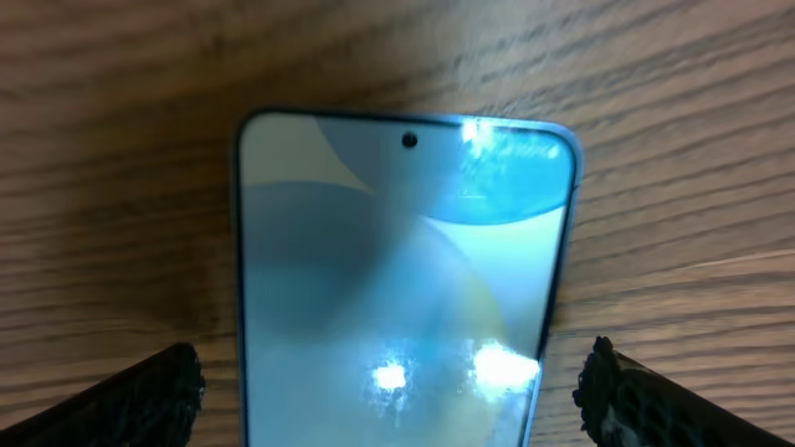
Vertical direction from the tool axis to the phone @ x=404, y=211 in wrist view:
up
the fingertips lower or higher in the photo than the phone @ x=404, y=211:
lower
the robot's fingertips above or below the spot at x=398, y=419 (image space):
above
